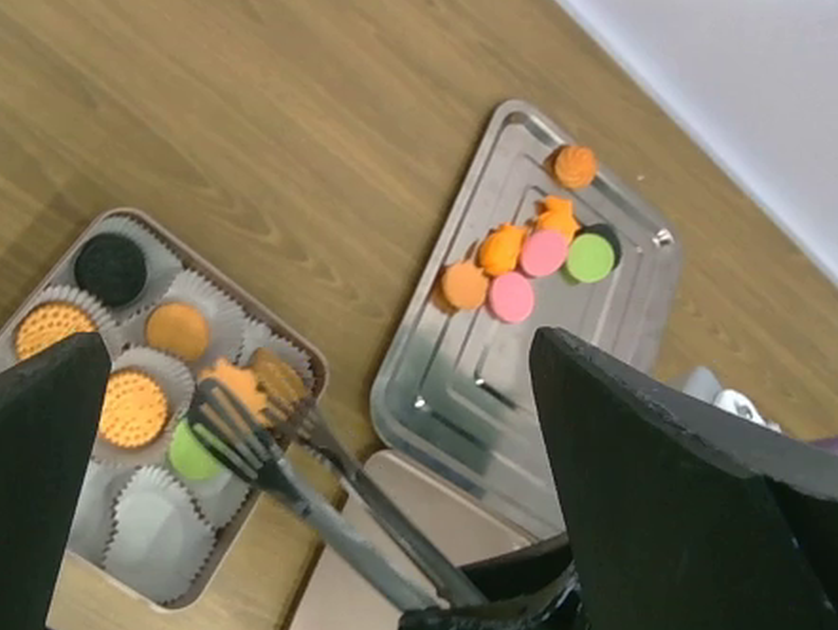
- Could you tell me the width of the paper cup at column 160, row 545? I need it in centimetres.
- About 6.5 cm
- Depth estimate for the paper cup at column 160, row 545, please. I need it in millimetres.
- About 453 mm
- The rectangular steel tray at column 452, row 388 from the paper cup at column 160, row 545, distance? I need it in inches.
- About 10.4 in
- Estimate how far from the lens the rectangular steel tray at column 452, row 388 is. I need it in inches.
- About 23.7 in
